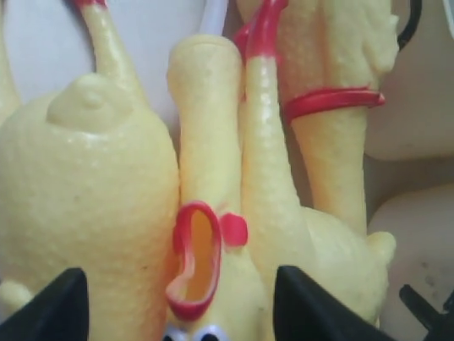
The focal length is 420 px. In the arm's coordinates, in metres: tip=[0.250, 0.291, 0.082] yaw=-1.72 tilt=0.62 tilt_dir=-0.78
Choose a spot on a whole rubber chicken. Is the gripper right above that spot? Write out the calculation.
Whole rubber chicken: pixel (73, 167)
Going straight down, the gripper lands at: (179, 296)
Error right in the picture ≈ -0.029 m
Error up in the picture ≈ 0.038 m
Picture right, in the arm's axes = (cos(yaw), sin(yaw)) = (cos(-1.72), sin(-1.72)) = (-0.149, -0.989)
Picture up, in the arm's axes = (-sin(yaw), cos(yaw)) = (0.989, -0.149)
Move = error right × picture right + error up × picture up = -0.029 × (-0.149, -0.989) + 0.038 × (0.989, -0.149) = (0.042, 0.023) m
Goal = tip + move = (0.250, 0.291) + (0.042, 0.023) = (0.292, 0.314) m
Length of the move = √(0.042² + 0.023²) = 0.048 m
Lined up (within 0.02 m)? 0.048 ≥ 0.02, so no
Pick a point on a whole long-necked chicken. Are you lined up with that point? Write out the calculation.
Whole long-necked chicken: pixel (79, 185)
Going straight down, the gripper lands at: (179, 296)
Error right in the picture ≈ -0.027 m
Error up in the picture ≈ 0.032 m
Picture right, in the arm's axes = (cos(yaw), sin(yaw)) = (cos(-1.72), sin(-1.72)) = (-0.149, -0.989)
Picture up, in the arm's axes = (-sin(yaw), cos(yaw)) = (0.989, -0.149)
Move = error right × picture right + error up × picture up = -0.027 × (-0.149, -0.989) + 0.032 × (0.989, -0.149) = (0.036, 0.022) m
Goal = tip + move = (0.250, 0.291) + (0.036, 0.022) = (0.286, 0.313) m
Length of the move = √(0.036² + 0.022²) = 0.042 m
Lined up (within 0.02 m)? 0.042 ≥ 0.02, so no
